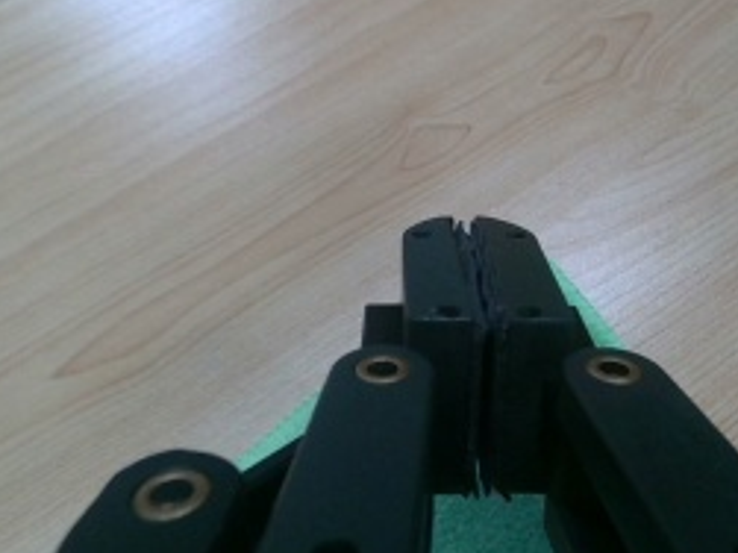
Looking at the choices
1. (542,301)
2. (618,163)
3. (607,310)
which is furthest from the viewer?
(618,163)

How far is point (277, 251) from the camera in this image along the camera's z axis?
0.209 metres

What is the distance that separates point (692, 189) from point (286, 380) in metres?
0.151

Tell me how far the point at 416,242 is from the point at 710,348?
0.124 metres

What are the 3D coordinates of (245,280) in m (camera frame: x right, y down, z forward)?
(-0.038, 0.001, 0.205)

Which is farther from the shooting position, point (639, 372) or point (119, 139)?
point (119, 139)

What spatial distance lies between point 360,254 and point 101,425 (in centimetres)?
9.0

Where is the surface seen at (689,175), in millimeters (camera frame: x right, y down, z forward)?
(113, -36, 216)

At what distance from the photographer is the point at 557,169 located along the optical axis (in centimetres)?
22.0

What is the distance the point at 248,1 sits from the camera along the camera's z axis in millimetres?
268

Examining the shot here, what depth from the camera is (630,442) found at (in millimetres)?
63

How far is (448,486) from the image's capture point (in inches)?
3.43

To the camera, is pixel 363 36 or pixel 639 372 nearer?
pixel 639 372

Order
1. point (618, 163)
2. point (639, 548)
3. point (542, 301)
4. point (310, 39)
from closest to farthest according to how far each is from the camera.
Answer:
point (639, 548), point (542, 301), point (618, 163), point (310, 39)

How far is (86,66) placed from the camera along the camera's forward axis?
0.831 feet

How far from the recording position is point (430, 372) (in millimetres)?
78

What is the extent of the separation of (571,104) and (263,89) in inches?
4.56

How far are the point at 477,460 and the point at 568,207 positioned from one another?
0.141 meters

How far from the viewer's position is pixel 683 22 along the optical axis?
9.97 inches

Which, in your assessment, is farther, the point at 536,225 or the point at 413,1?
the point at 413,1

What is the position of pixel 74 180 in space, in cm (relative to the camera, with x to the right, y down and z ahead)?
(-10.0, -3.3, 22.7)

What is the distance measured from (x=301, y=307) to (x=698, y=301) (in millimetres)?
124

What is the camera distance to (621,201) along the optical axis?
8.36 inches
